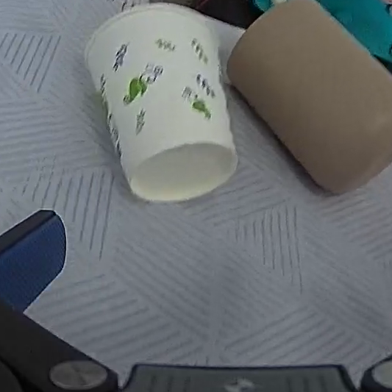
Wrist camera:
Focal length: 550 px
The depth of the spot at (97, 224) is 9.7 in.
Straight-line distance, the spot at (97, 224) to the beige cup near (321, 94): 5.4 in.
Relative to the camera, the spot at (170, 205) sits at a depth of 10.6 in.
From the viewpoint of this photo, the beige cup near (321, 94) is 11.4 in away.
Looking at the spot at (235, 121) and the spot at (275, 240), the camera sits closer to the spot at (275, 240).
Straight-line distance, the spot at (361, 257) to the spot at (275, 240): 2.2 in.
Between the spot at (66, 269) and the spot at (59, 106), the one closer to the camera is the spot at (66, 269).
